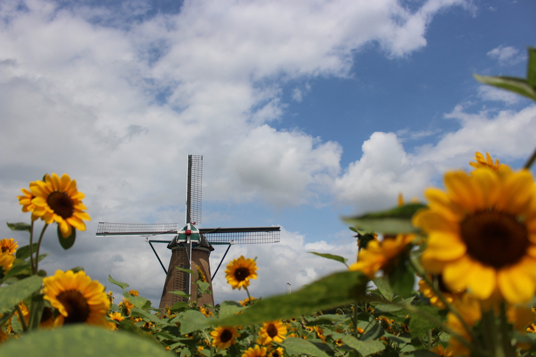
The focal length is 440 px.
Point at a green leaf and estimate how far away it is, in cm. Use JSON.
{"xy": [306, 299], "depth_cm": 42.1}
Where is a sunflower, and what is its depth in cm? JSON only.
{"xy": [76, 298], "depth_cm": 68.8}
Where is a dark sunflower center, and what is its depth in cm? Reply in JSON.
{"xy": [494, 238], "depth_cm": 39.5}
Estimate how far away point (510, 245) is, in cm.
40.3
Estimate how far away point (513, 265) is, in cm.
39.5
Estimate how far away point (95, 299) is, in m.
0.705
